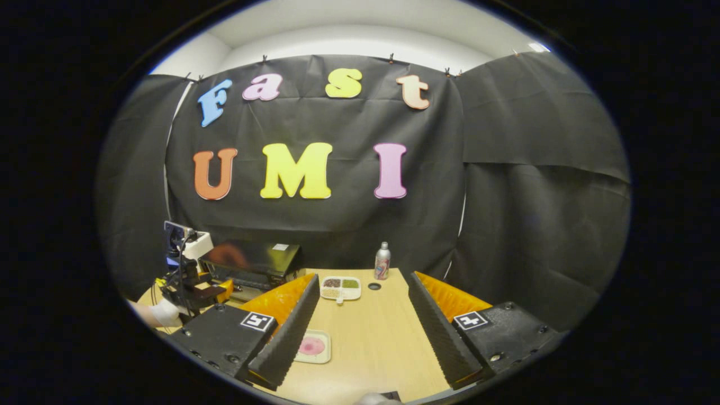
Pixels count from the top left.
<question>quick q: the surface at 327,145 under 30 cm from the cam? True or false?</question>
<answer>False.</answer>
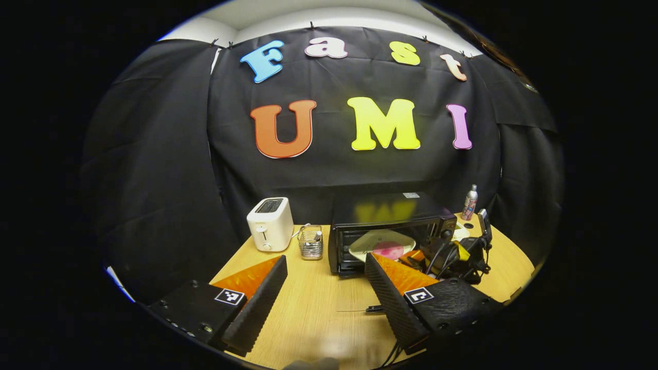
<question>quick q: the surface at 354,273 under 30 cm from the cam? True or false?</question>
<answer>False.</answer>
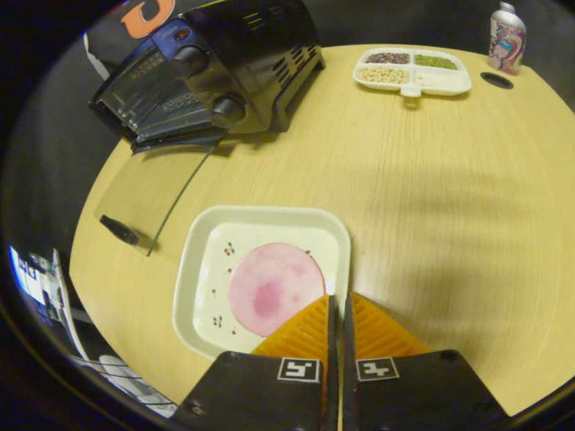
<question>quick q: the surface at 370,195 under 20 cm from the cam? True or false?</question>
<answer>True.</answer>
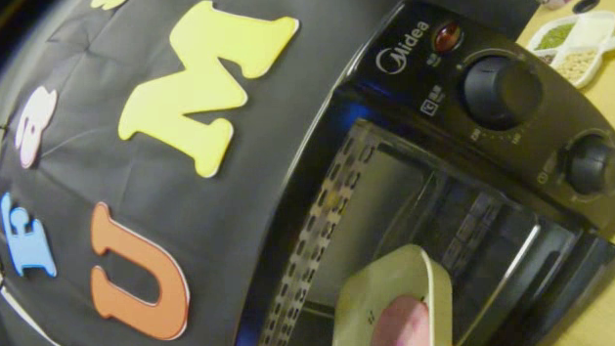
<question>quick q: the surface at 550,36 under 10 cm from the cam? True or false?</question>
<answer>False.</answer>
